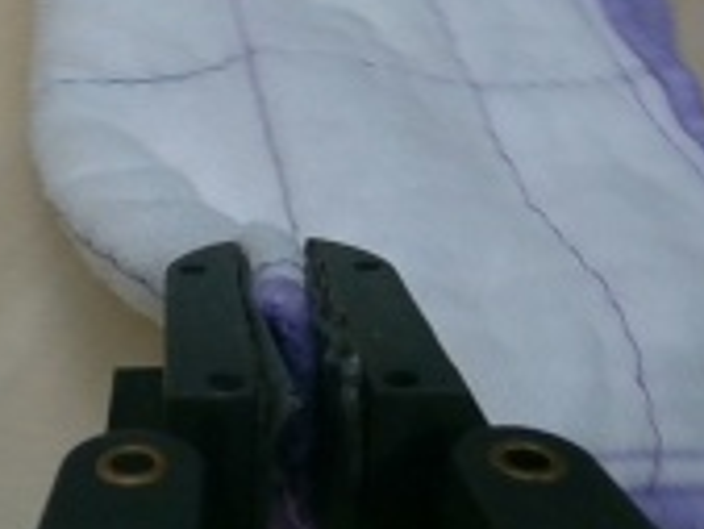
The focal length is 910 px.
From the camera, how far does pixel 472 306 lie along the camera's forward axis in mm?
140

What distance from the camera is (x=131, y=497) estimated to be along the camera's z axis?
0.211 ft

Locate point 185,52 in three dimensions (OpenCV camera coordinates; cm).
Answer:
(-3.2, -4.1, 17.0)

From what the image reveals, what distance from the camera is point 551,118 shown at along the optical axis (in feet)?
0.60

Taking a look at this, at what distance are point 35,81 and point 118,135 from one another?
24mm

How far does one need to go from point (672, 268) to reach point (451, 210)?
37 mm

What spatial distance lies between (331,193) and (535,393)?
1.90 inches

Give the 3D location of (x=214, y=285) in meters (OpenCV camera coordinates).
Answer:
(-0.015, 0.002, 0.093)

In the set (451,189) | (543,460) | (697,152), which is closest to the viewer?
(543,460)

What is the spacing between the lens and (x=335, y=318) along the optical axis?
0.291 ft

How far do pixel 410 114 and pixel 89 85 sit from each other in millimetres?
60

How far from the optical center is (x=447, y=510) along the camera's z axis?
0.07 m

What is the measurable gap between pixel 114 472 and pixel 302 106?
10.9cm

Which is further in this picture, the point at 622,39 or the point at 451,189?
the point at 622,39

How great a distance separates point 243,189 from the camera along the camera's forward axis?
0.496 ft

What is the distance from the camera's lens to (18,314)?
138 millimetres

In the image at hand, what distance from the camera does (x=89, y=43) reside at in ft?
0.55

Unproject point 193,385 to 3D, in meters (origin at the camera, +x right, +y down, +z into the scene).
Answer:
(-0.014, 0.010, 0.076)

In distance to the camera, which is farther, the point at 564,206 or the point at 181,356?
the point at 564,206

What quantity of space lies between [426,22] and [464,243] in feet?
0.21

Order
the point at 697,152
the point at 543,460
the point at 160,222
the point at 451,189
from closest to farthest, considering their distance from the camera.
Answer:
1. the point at 543,460
2. the point at 160,222
3. the point at 451,189
4. the point at 697,152

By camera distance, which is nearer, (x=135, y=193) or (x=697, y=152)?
(x=135, y=193)

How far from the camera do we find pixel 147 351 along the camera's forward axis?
135 mm
